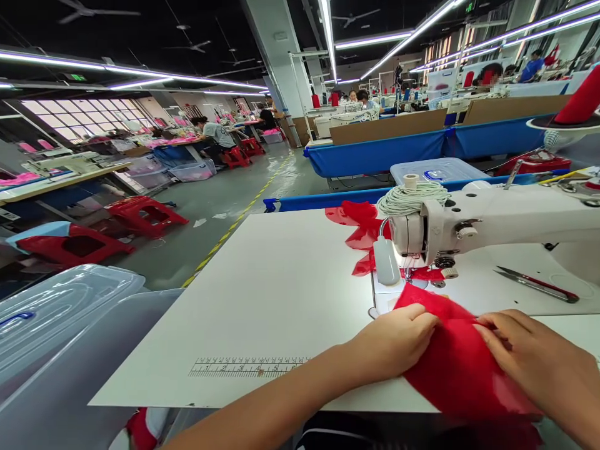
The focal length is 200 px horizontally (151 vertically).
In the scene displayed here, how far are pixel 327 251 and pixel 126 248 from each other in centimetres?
295.6

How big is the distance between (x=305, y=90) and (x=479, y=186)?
5785 mm

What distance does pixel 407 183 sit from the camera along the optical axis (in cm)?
19.8

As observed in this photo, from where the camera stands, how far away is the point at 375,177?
1998mm

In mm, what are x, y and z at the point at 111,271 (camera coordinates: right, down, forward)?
(-659, 222, 920)

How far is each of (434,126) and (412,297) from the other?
1.752 metres

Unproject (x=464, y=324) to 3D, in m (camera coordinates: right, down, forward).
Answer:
(0.235, 0.193, 0.242)

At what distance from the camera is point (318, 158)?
5.181ft

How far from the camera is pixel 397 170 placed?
3.699 ft

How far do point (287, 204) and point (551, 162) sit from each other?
82.37 inches

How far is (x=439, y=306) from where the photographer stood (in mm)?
272

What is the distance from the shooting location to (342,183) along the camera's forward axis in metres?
2.127

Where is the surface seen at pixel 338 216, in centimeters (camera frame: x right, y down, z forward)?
(11.6, -3.7, 59.2)

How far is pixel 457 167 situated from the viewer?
3.066 ft

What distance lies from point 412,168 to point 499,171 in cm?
182.6

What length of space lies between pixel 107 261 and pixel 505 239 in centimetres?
307.7

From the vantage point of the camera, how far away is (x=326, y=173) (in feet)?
6.147

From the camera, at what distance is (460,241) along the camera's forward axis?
0.187m
